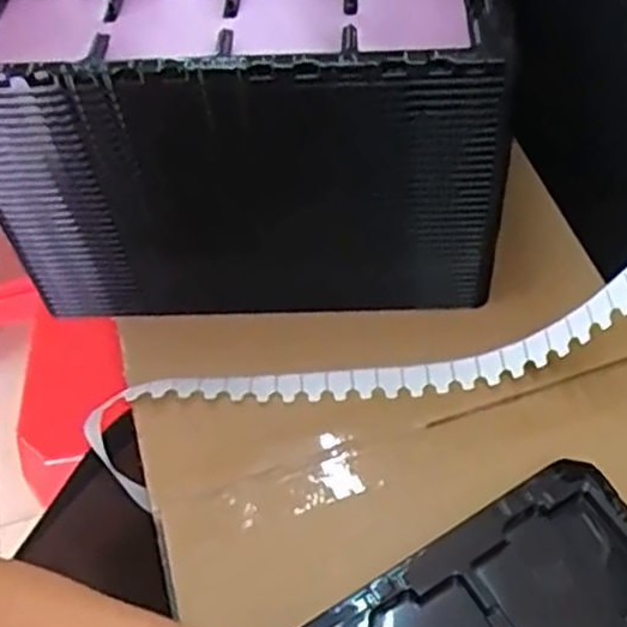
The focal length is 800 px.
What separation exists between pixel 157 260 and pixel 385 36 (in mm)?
260

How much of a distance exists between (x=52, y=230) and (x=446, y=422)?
0.333 meters

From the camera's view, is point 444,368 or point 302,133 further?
point 444,368

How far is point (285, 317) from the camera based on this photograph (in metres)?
0.669

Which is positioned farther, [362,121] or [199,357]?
[199,357]

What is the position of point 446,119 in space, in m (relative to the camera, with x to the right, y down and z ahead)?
(0.087, -0.127, 0.513)

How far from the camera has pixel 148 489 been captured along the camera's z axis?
60.5 cm

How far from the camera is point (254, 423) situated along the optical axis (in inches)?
24.08

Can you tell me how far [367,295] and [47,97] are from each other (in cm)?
28.3

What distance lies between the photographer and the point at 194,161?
0.571 meters

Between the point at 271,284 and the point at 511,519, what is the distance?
10.25 inches

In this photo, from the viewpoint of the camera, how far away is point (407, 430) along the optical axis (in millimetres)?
602

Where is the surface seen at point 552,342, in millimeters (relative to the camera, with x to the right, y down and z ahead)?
(180, 22, 589)

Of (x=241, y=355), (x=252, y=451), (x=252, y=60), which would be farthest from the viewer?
(x=241, y=355)

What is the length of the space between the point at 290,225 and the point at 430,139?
0.443 ft

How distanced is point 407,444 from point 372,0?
1.047 ft

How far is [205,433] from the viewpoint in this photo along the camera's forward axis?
1.995ft

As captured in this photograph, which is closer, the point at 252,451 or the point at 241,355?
the point at 252,451

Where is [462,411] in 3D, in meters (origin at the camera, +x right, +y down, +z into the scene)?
(0.114, 0.075, 0.605)

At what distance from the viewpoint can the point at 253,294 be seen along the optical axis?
25.79 inches

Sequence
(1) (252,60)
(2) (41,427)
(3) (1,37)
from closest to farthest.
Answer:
(1) (252,60) < (3) (1,37) < (2) (41,427)

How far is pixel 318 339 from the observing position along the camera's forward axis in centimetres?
67.7

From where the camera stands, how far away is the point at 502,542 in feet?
1.727
